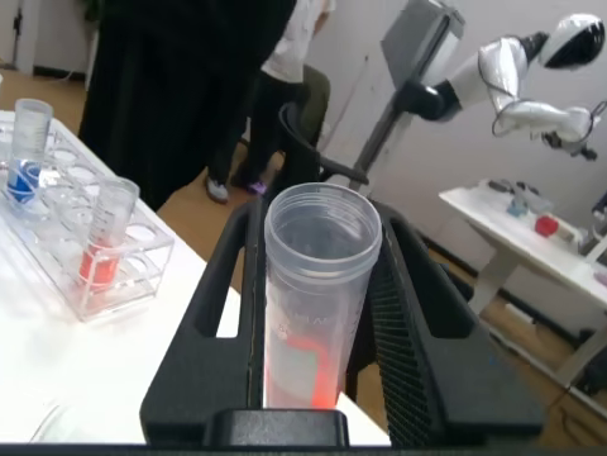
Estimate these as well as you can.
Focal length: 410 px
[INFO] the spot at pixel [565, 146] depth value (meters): 1.36
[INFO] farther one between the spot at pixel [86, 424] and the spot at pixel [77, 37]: spot at pixel [77, 37]
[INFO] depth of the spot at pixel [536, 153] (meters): 2.57
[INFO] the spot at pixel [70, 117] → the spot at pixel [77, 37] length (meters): 0.80
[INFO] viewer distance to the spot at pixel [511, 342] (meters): 2.34
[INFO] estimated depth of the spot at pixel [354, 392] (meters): 1.15
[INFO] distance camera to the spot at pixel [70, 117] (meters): 2.34
